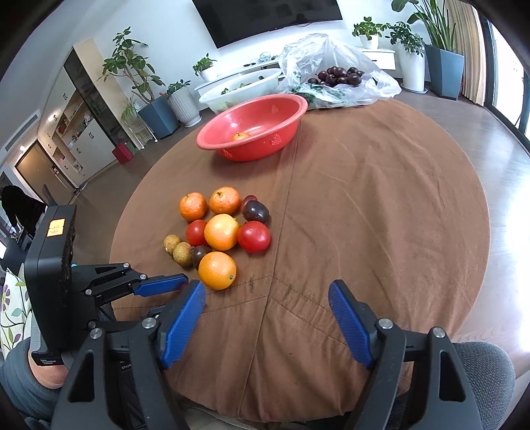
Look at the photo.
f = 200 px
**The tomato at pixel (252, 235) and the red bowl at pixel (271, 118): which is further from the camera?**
The red bowl.

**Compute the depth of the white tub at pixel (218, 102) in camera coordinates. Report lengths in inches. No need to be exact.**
16 in.

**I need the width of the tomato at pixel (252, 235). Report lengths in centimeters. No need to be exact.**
3 cm.

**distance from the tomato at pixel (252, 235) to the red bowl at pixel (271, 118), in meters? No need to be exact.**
0.29 m.

